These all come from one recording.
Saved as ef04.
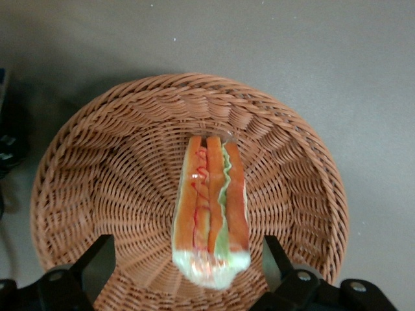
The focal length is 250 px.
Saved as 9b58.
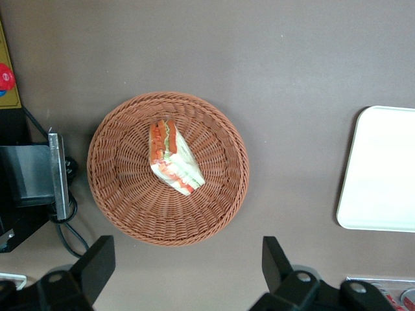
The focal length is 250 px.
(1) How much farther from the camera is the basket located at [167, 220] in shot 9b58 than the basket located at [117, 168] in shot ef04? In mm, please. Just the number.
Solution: 261
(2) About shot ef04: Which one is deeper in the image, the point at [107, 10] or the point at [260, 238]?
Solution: point at [260, 238]
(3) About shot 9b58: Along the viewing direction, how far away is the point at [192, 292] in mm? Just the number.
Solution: 587
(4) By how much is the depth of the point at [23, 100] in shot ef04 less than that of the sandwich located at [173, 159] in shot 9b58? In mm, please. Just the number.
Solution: 116
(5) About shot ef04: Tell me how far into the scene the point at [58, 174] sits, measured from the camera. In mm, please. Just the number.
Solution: 227
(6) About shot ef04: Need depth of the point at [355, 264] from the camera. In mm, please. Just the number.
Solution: 301
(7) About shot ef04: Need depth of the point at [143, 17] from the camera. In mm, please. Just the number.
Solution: 236
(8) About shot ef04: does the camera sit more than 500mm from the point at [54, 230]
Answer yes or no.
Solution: No
